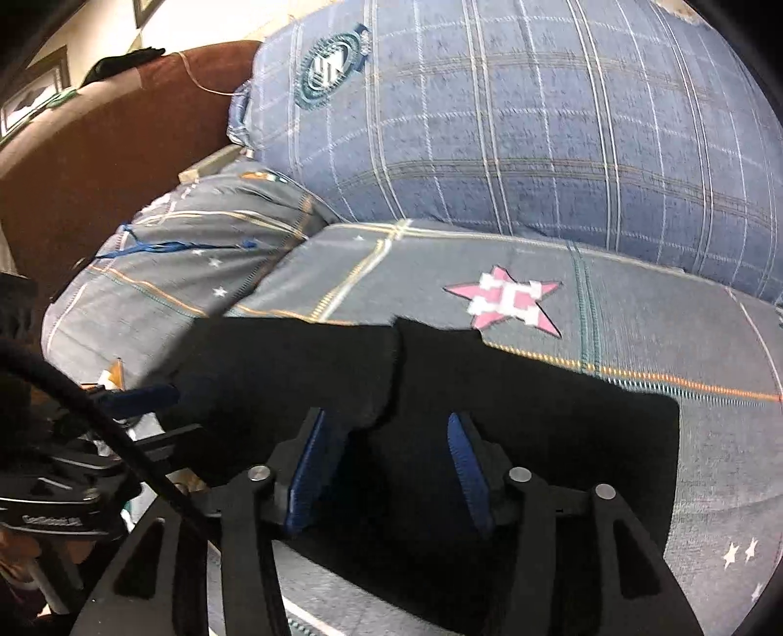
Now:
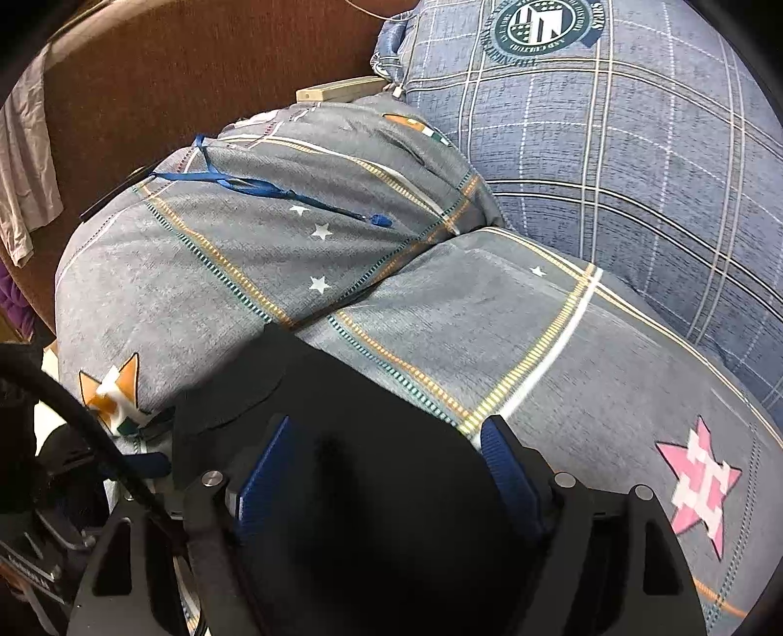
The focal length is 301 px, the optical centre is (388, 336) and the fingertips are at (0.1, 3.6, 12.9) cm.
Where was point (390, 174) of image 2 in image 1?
[250, 215]
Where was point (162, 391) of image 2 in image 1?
[138, 375]
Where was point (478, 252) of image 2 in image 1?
[318, 243]
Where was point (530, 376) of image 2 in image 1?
[345, 288]
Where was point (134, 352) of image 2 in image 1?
[118, 357]
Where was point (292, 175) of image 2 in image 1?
[190, 233]
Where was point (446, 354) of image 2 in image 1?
[295, 299]
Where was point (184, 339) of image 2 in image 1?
[147, 341]
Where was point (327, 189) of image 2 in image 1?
[212, 236]
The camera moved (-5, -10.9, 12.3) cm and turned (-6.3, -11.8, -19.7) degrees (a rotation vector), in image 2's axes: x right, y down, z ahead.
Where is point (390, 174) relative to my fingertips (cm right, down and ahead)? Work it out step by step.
In image 1: (250, 215)
Lens distortion: too large to triangulate
Depth by eye ≈ 27.4 cm
Right of the camera ≈ 0.2 cm
Down from the camera ≈ -16.3 cm
From the fingertips = (right, down, depth) - fingertips = (0.2, -16.3, 27.4) - (0.1, 3.6, 12.9) = (0.1, -19.9, 14.5) cm
Between the fingers? no
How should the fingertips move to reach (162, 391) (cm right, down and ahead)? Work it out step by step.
In image 1: (138, 375)
Lens distortion: too large to triangulate
Depth by eye ≈ 16.6 cm
Right of the camera ≈ -16.0 cm
Down from the camera ≈ 3.9 cm
From the fingertips = (right, down, depth) - fingertips = (-16.0, 3.9, 16.6) - (0.1, 3.6, 12.9) = (-16.1, 0.3, 3.7) cm
Between the fingers? no
